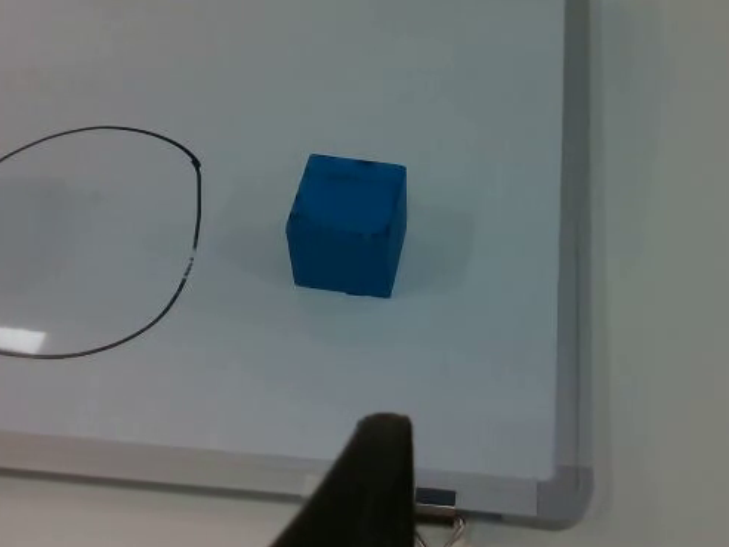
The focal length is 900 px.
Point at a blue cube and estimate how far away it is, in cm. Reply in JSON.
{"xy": [349, 226], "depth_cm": 41.7}
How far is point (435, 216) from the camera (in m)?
0.49
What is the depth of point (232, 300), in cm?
45.2
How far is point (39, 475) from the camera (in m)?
0.40
